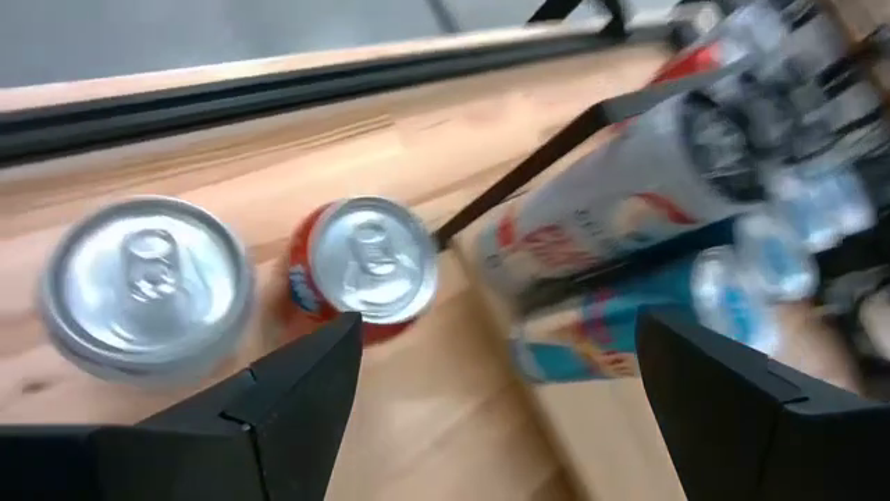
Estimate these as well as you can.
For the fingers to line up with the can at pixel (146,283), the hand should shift 106 mm left.
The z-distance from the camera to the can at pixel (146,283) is 142 mm.
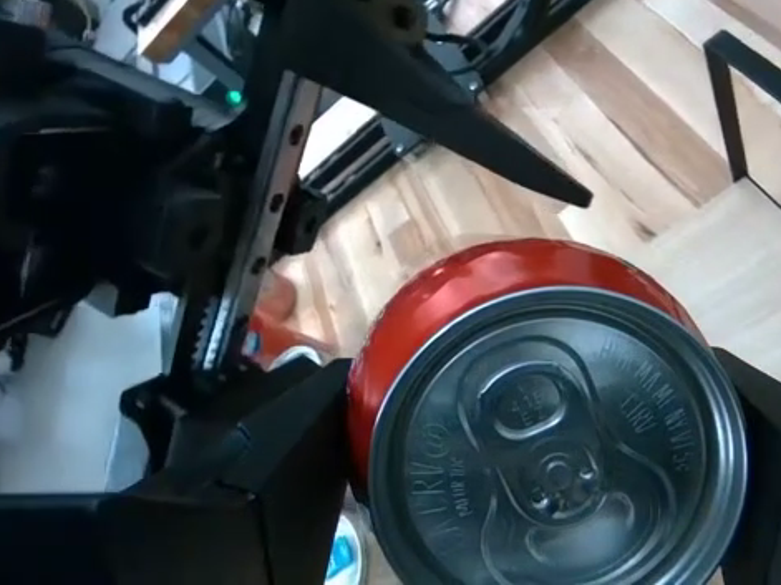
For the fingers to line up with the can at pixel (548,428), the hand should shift 6 mm right.
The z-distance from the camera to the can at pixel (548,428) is 77 mm.
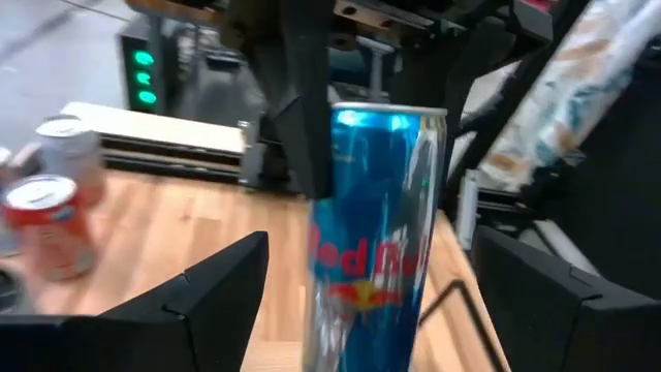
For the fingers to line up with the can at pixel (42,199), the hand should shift 310 mm left.
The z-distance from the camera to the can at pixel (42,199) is 341 mm.
